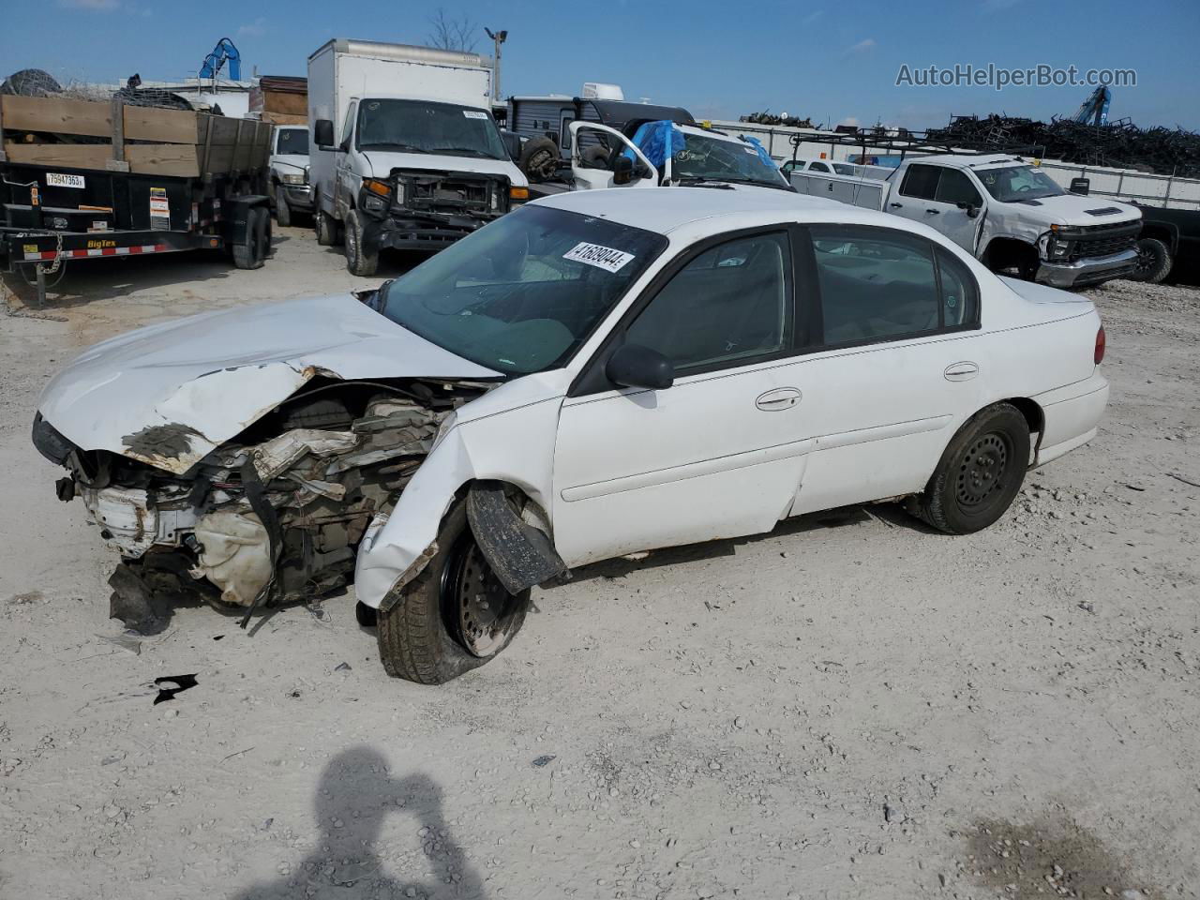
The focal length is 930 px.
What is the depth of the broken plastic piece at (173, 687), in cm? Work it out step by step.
Edge pixels: (154, 697), (198, 683)
Actual size: about 16.8 cm
Size in the image = sqrt((198 - 154)^2 + (697 - 683)^2) = 46 px
Distance = focal length * actual size / size in the image = 930 * 16.8 / 46 = 339.7 cm
